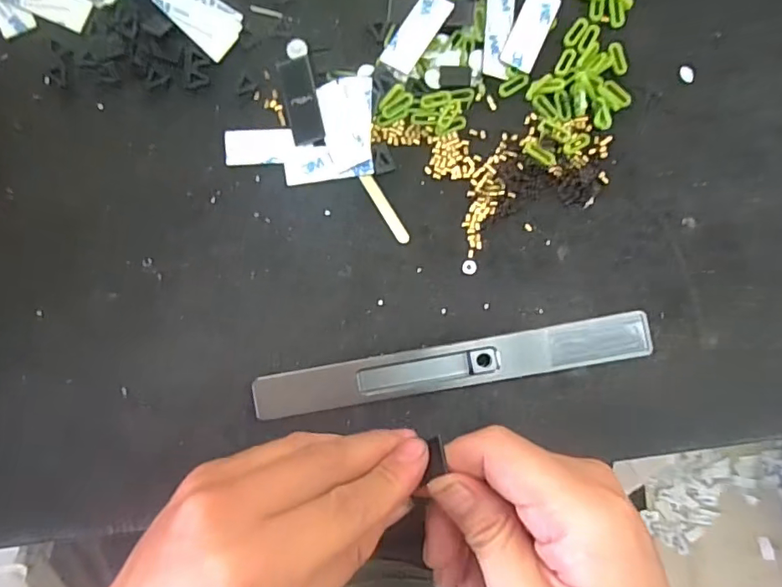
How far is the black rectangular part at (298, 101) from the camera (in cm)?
29.7
